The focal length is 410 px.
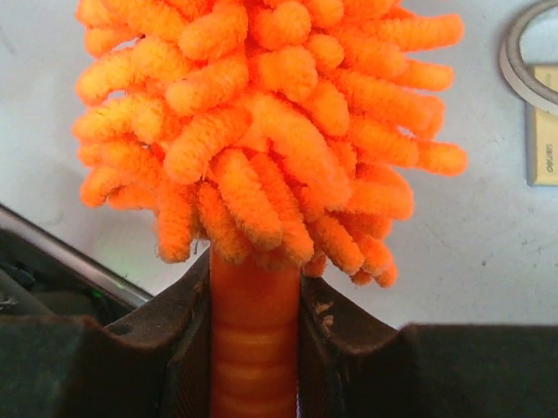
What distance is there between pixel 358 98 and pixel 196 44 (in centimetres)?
3.8

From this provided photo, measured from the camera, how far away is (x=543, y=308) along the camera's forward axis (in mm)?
257

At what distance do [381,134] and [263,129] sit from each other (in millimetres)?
28

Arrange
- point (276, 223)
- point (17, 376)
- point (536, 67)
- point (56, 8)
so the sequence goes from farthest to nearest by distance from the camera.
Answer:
1. point (56, 8)
2. point (536, 67)
3. point (276, 223)
4. point (17, 376)

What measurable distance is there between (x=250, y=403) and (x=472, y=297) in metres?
0.207

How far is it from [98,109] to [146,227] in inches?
8.37

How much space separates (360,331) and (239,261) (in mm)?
30

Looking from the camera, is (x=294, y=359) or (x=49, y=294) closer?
(x=294, y=359)

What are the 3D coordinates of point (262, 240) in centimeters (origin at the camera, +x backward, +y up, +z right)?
(-8.3, -0.6, -0.4)

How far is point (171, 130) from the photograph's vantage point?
83 mm

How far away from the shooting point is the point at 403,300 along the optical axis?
26.4 centimetres

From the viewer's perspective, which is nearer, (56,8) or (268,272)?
(268,272)

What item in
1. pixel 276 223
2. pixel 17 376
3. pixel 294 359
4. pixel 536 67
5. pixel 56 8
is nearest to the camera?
pixel 17 376

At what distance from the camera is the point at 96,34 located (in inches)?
3.66

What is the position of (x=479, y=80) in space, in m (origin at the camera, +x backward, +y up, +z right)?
(-0.278, 0.087, 0.135)

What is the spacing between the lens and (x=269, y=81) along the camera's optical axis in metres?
0.086

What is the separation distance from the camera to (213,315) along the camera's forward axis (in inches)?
4.04

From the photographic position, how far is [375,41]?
0.303 feet

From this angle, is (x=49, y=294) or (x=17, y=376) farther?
(x=49, y=294)

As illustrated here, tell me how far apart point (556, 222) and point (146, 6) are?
0.276 meters

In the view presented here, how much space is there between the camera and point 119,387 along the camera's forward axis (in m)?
0.042

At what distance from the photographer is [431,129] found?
3.76 inches

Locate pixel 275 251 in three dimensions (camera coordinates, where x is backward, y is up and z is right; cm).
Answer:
(-9.0, -0.9, -0.1)
